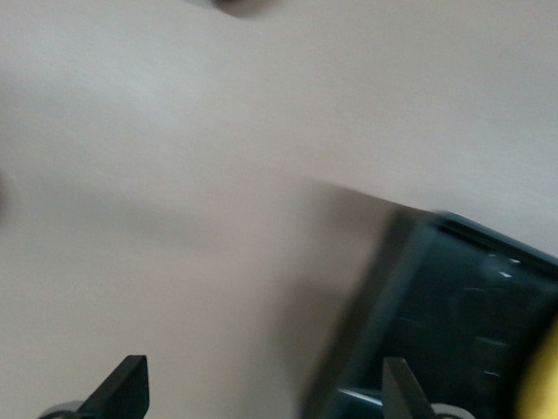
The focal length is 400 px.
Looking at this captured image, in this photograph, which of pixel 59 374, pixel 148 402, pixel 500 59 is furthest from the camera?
pixel 59 374

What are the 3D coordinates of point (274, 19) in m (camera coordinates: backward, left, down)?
(-0.321, 0.003, -0.150)

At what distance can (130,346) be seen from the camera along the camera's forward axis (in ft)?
1.21

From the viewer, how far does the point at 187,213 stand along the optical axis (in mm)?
346

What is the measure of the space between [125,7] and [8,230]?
0.702ft

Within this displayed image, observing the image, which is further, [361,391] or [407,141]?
[361,391]

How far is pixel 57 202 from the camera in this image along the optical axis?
34.8 cm

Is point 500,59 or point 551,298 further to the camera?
point 551,298

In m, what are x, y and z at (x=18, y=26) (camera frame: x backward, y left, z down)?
(-0.328, 0.207, -0.145)

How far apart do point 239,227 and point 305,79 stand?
0.439 feet

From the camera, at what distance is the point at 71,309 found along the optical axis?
0.36 meters

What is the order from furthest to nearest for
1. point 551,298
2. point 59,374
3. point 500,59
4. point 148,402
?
point 59,374
point 551,298
point 500,59
point 148,402

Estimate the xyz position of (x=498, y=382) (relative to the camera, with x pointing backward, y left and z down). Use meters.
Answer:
(-0.359, -0.207, 0.163)

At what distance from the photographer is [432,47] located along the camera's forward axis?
0.32 meters

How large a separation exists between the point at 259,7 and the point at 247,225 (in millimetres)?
175

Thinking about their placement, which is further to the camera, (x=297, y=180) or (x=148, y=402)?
(x=297, y=180)

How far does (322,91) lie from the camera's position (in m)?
0.33

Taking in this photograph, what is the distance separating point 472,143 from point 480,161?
1.6cm

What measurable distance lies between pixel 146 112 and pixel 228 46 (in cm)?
8.5

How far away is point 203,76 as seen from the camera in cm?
32.9

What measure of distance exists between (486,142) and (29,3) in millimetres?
383

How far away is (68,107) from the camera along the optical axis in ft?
1.10

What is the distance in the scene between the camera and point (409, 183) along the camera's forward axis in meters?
0.34
